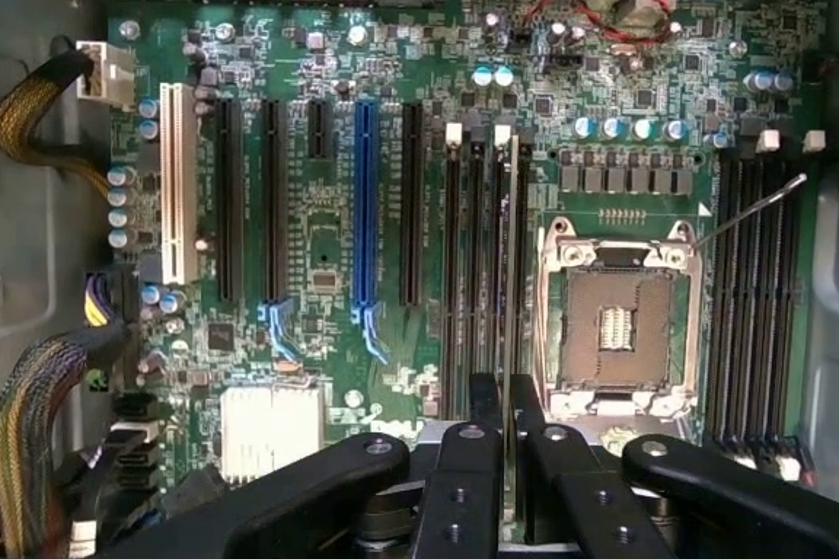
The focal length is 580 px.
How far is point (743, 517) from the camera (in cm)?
8.8
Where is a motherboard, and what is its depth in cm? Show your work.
Position in the image: (377, 207)
Opposite edges: (113, 246), (809, 196)
Apparent size = sqrt((809 - 113)^2 + (246 - 196)^2) = 698 px
Actual size ≈ 31.5 cm
Distance from the camera = focal length * actual size / apparent size = 580 * 31.5 / 698 = 26.2 cm
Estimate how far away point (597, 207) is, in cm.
26.2
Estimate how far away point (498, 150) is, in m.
0.252
